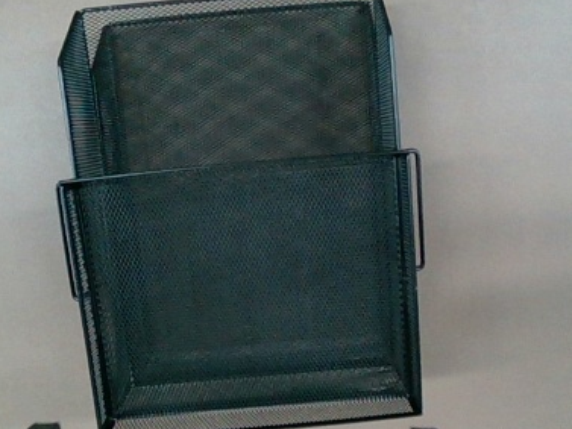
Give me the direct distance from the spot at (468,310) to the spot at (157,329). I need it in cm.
about 30.8 cm
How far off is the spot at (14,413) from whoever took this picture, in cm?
about 59.3 cm
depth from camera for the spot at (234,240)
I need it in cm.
about 56.4 cm
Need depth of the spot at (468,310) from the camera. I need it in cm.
about 58.3 cm
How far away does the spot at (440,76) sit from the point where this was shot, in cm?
about 55.2 cm
